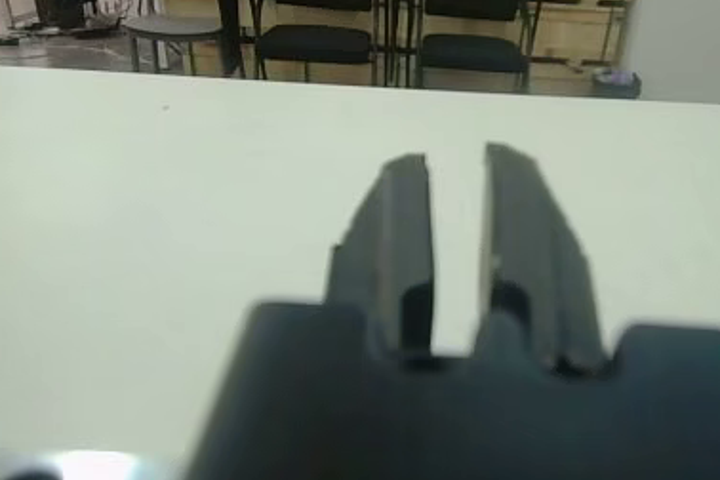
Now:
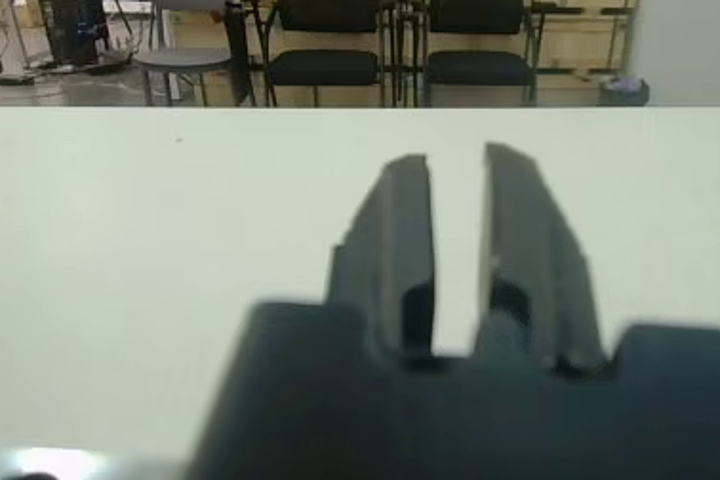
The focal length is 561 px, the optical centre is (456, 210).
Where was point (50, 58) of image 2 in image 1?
[36, 19]
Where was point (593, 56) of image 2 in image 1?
[587, 47]
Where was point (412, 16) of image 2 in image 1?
out of view
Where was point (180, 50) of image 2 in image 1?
[169, 18]
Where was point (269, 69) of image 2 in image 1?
[260, 42]
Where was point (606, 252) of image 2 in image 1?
[588, 240]
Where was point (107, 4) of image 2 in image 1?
out of view
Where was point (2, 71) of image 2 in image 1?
out of view
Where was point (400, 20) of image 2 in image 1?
out of view
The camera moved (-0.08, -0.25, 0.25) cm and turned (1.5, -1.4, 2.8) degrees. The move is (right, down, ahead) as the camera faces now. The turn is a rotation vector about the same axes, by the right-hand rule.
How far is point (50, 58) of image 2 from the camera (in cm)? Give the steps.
In image 1: (36, 19)
Lens distortion: small
Without the rotation = (36, 19) rotated by (-1.5, 1.4, -2.8) degrees = (52, 58)
Shift in x = 52 - 50 = 2 px, too small to triangulate
Depth ≈ 334.9 cm
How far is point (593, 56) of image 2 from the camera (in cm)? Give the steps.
In image 1: (587, 47)
Lens distortion: small
Without the rotation = (587, 47) rotated by (-1.5, 1.4, -2.8) degrees = (593, 55)
Shift in y = 55 - 56 = -1 px, too small to triangulate
Depth ≈ 252.7 cm
